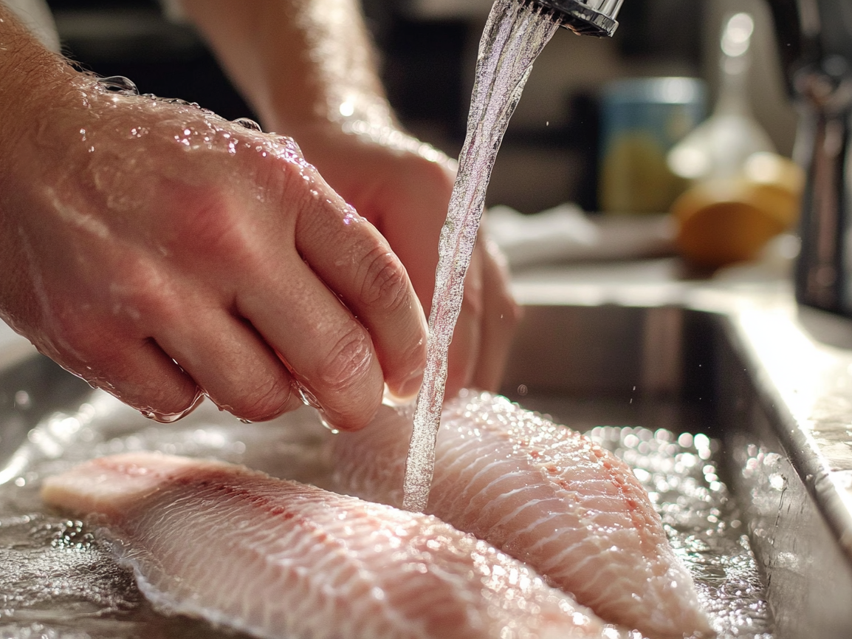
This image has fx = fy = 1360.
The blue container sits 113 centimeters from the camera.
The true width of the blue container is 9 centimeters.
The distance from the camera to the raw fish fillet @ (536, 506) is 43 centimeters.
